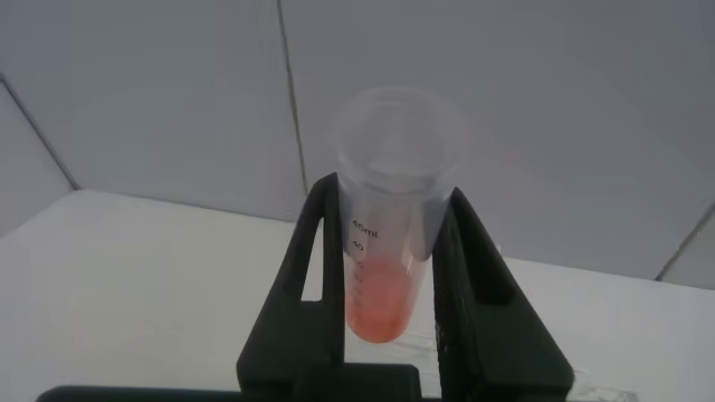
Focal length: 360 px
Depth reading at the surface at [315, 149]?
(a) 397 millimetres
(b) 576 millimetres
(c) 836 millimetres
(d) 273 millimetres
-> (a) 397 millimetres
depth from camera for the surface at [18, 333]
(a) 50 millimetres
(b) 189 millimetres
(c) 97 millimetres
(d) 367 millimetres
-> (d) 367 millimetres
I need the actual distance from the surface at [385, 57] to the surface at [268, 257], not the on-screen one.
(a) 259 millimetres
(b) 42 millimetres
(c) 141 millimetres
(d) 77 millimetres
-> (a) 259 millimetres
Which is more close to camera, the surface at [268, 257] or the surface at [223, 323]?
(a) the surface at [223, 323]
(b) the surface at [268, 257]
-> (a) the surface at [223, 323]
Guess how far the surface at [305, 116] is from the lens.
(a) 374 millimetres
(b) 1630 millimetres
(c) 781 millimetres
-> (a) 374 millimetres
